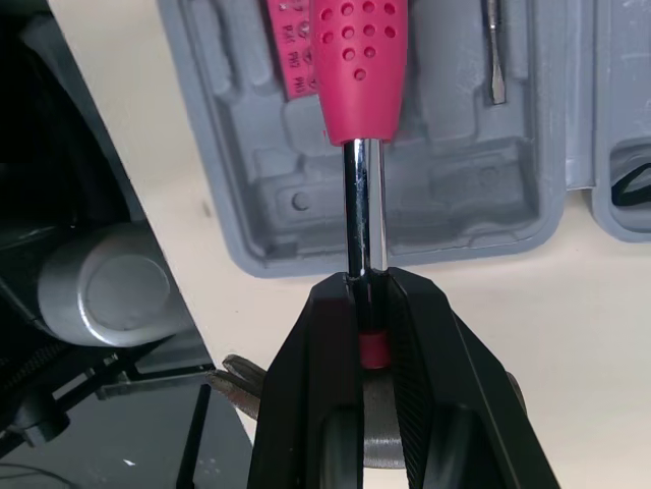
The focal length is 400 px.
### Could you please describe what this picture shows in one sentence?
A black gripper is positioned around the metal shaft of a pink-handled hammer, above a pale surface with an open grey moulded tool case on it.

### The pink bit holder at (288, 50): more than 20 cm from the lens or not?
no

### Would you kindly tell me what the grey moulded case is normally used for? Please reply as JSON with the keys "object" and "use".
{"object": "grey moulded case", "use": "storing and carrying tools"}

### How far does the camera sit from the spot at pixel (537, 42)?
11.7 cm

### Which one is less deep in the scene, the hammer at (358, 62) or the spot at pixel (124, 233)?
the hammer at (358, 62)

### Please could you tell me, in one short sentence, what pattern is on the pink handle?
It has a pattern of small round dimples.

